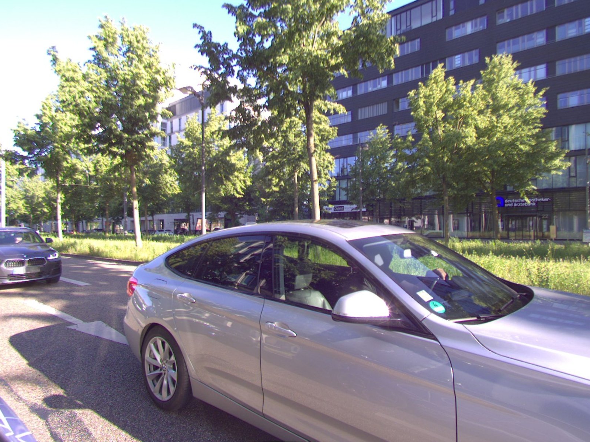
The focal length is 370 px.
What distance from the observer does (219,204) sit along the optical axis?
44.3 m

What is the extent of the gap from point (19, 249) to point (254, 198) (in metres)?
31.3

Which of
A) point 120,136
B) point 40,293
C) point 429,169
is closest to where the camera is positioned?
point 40,293

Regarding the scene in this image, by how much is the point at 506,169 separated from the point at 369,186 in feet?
35.5

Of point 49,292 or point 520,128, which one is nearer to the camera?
point 49,292

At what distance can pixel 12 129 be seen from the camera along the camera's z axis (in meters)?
20.9

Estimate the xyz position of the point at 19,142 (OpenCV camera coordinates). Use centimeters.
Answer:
(-1602, -444, 2093)

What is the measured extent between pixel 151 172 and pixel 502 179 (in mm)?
31349

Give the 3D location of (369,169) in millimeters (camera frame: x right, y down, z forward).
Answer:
(6365, -4298, 31791)

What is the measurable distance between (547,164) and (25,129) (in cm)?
3562

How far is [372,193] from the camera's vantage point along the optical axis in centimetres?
3326

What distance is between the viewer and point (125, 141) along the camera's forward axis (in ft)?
50.2

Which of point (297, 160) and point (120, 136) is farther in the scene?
point (297, 160)

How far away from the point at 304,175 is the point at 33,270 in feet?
69.0

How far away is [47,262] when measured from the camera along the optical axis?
9397mm

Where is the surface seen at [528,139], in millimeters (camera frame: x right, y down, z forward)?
(16693, -5694, 26782)

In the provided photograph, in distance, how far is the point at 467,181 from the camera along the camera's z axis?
27294 mm

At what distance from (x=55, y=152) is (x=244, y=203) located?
2456 centimetres

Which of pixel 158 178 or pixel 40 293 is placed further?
pixel 158 178

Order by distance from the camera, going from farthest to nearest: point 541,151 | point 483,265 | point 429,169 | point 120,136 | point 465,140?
point 541,151 → point 465,140 → point 429,169 → point 120,136 → point 483,265

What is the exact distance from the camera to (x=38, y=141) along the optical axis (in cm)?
2154

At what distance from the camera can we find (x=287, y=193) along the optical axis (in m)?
35.7

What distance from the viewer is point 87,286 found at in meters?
9.15
